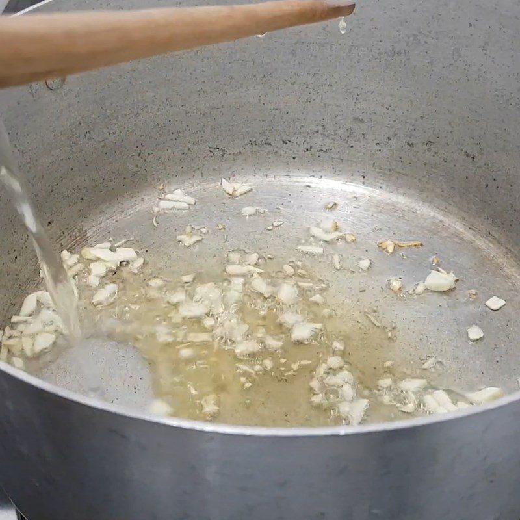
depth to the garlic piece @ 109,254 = 400 mm.
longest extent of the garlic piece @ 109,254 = 21 mm.
